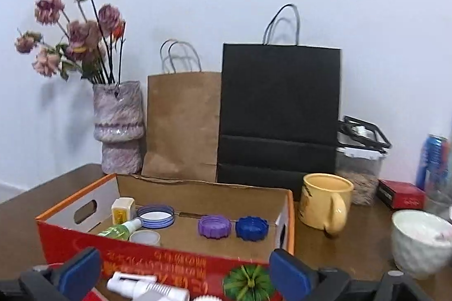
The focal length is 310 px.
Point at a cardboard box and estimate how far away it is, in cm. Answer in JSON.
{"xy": [168, 264], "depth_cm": 33.5}
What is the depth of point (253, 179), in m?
0.660
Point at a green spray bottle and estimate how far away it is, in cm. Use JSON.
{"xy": [118, 230], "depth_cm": 45.4}
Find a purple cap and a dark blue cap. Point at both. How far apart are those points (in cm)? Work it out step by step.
Purple cap: at (215, 226), depth: about 48.4 cm
Dark blue cap: at (251, 228), depth: about 47.9 cm
Difference across the image: about 5.9 cm
Depth difference = 48.4 - 47.9 = 0.5 cm
Distance = sqrt(difference across the image^2 + depth difference^2) = sqrt(5.9^2 + 0.5^2) = 5.9 cm
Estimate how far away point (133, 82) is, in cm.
73.7
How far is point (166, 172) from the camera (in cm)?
76.9
